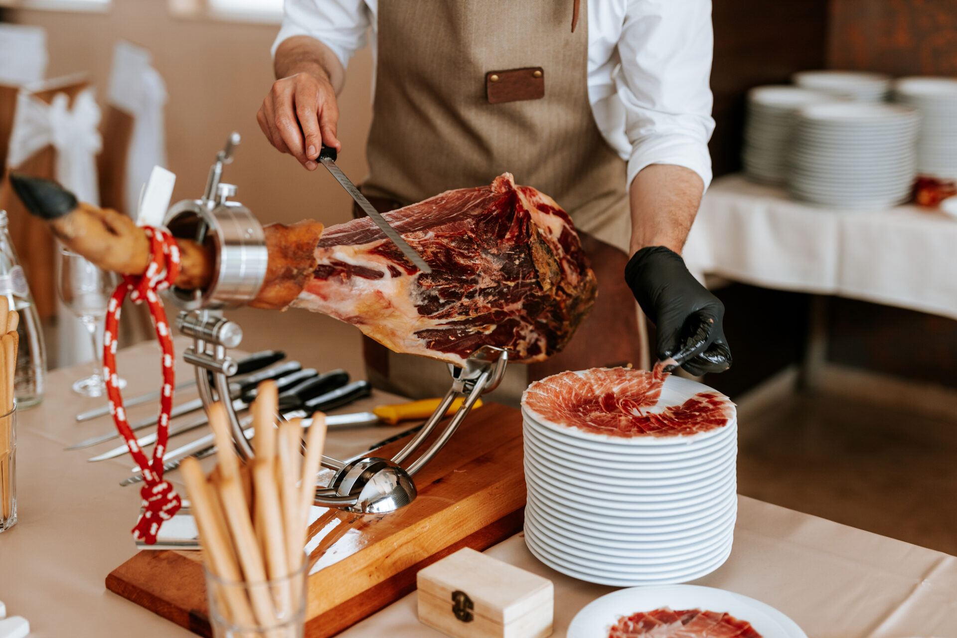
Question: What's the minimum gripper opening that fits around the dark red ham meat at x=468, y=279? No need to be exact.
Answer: ~0.2 m

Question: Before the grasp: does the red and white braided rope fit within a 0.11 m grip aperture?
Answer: Yes

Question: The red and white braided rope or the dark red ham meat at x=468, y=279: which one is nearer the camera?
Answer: The red and white braided rope

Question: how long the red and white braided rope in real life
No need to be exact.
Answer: ~0.3 m

